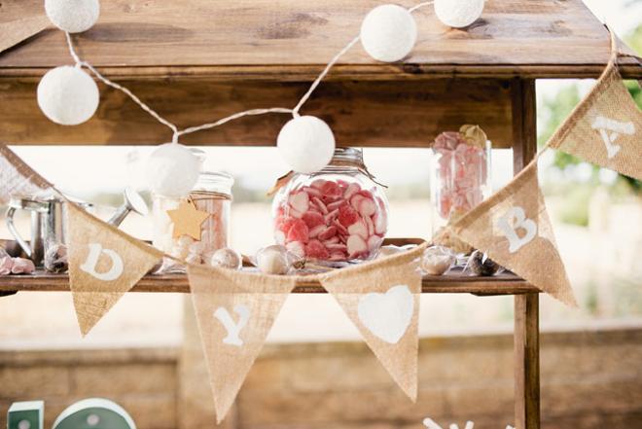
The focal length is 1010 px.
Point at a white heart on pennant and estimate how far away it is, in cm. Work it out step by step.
Location: (387, 312)
Edges: (366, 327), (411, 295)
Size in pixels = √((411 - 366)² + (327 - 295)²) = 55 px
Real size ≈ 5.9 cm
Distance = focal length × real size / size in pixels = 1010 × 5.9 / 55 = 108.3 cm
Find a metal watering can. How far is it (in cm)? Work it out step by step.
Location: (57, 220)
Edges: (9, 230), (144, 202)
Size in pixels = √((144 - 9)² + (230 - 202)²) = 138 px
Real size ≈ 16.4 cm
Distance = focal length × real size / size in pixels = 1010 × 16.4 / 138 = 120.0 cm
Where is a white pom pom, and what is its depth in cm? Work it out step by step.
Location: (68, 95)
Edges: (40, 81), (95, 109)
Size in pixels = √((95 - 40)² + (109 - 81)²) = 62 px
Real size ≈ 6.5 cm
Distance = focal length × real size / size in pixels = 1010 × 6.5 / 62 = 105.9 cm
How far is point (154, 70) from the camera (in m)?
1.08
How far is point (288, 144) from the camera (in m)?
1.05
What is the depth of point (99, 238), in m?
1.08
